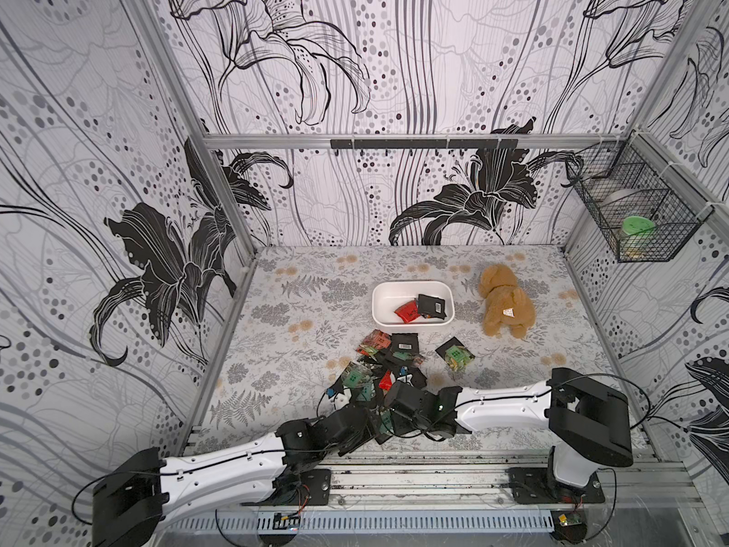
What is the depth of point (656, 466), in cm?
79.0
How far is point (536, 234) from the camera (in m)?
1.234
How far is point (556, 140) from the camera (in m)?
0.950
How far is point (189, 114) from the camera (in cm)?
85.7
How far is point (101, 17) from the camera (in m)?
0.627
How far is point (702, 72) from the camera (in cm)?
73.8
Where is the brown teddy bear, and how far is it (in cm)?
(505, 304), 91.9 cm
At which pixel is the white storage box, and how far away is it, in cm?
(386, 296), 107.3 cm
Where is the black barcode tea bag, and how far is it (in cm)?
(404, 346), 95.1 cm
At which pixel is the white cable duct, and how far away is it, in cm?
(175, 523), 71.9 cm
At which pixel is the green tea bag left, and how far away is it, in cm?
(356, 376), 91.7 cm
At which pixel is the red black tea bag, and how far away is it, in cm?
(376, 341), 96.8 cm
